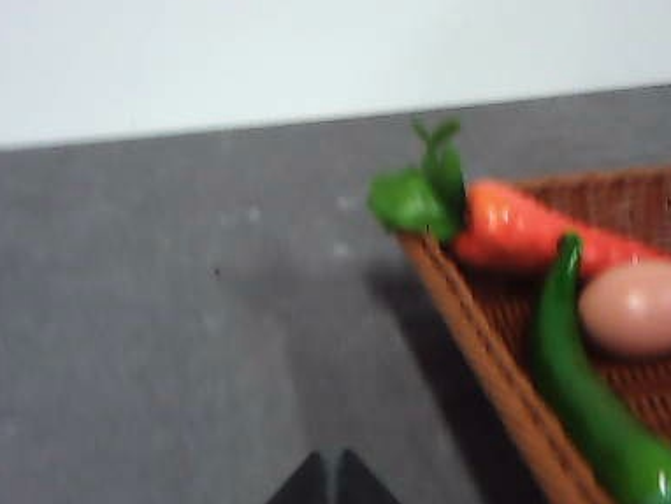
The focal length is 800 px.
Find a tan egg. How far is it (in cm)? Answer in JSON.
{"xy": [645, 308], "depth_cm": 34.6}
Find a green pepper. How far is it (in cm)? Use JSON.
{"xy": [649, 478], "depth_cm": 25.5}
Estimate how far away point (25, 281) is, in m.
0.496
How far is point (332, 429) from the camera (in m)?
0.358
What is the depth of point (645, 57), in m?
0.800
